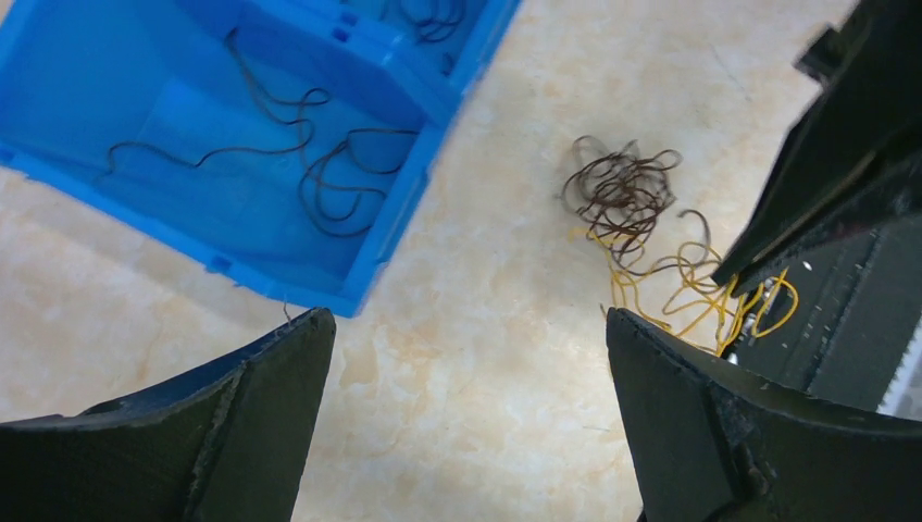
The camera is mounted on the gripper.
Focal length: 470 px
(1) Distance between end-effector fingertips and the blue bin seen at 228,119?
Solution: 12.4 in
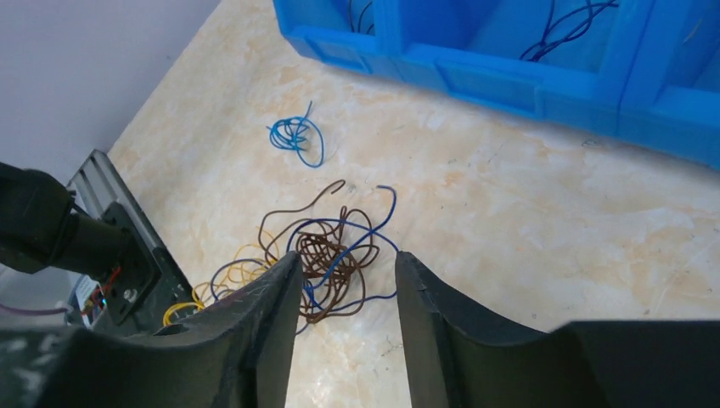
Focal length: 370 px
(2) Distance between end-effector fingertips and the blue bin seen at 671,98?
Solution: 6.1 in
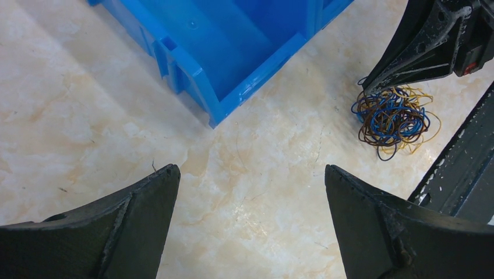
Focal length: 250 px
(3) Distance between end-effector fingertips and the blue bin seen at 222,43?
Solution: 8.5 in
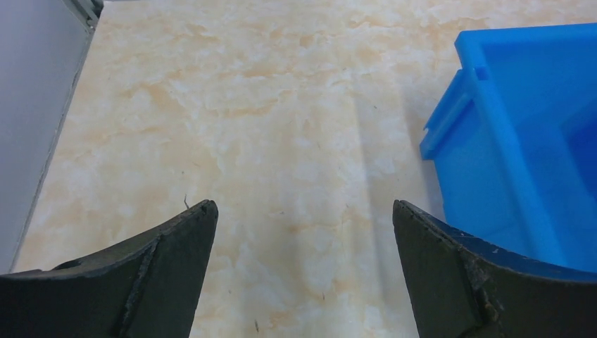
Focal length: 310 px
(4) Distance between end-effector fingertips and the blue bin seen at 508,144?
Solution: 4.7 in
